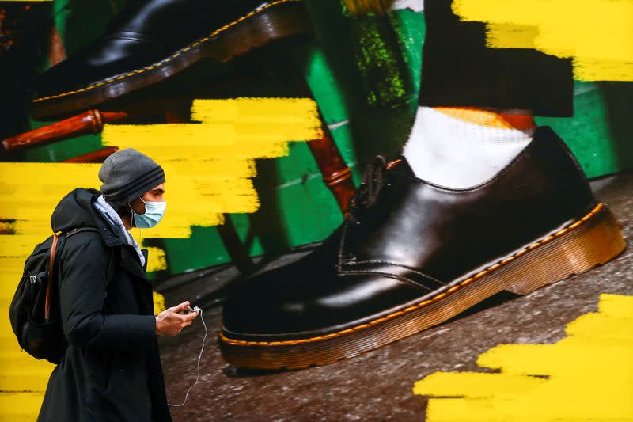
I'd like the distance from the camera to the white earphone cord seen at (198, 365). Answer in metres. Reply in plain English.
The camera is 3.36 m from the white earphone cord seen at (198, 365).

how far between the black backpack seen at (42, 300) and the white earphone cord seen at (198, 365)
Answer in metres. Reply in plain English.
Looks like 0.99 m.

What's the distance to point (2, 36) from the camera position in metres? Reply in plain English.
The depth is 3.54 m.

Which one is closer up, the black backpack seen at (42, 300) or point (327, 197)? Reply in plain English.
I'd say the black backpack seen at (42, 300).

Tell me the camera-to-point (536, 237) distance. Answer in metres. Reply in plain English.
That's 3.20 m.

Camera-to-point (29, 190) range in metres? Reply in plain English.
3.54 m, roughly.

